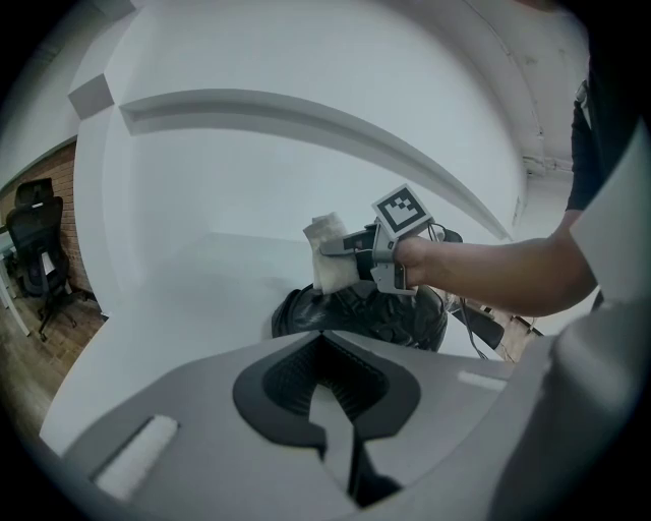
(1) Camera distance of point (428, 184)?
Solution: 102.9cm, roughly.
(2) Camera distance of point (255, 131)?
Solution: 63.1cm, roughly.
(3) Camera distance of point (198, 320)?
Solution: 26.0cm, roughly.
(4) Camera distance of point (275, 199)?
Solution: 80.9cm, roughly.
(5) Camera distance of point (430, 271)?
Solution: 19.3cm, roughly.
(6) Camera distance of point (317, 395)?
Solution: 19.1cm, roughly.
